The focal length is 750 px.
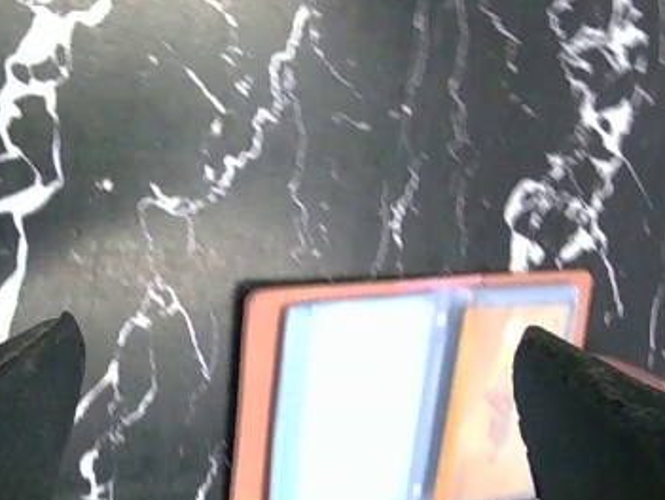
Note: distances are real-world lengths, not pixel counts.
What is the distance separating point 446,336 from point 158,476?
117 millimetres

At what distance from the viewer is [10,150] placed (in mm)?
204

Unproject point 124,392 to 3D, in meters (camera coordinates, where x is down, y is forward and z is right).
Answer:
(0.046, 0.238, -0.068)

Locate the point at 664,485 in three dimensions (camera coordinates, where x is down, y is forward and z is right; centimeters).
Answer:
(2.7, 8.5, 3.7)

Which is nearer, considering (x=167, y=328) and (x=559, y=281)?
(x=167, y=328)

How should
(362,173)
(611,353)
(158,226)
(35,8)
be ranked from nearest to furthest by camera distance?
(35,8) < (158,226) < (362,173) < (611,353)

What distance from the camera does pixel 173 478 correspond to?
0.836 feet

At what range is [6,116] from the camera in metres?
0.202

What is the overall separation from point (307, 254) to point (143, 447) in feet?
0.280

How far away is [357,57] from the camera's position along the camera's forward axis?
24.7 cm

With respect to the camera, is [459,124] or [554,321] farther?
[554,321]

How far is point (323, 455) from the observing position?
27.3 centimetres

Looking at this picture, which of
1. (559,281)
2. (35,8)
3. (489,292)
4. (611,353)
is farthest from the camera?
(611,353)

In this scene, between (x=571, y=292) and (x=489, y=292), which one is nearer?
(x=489, y=292)

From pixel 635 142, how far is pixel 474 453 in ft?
0.482

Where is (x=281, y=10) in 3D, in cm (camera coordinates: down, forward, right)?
(-7.5, 23.1, -1.6)

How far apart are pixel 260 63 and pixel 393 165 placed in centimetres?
6.2

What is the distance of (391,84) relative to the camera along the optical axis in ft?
0.839

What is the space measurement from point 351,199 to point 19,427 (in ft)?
0.535

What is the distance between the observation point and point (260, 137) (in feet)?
0.782

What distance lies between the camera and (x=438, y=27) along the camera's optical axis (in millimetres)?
259

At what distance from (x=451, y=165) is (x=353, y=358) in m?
0.080

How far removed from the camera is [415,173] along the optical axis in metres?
0.270
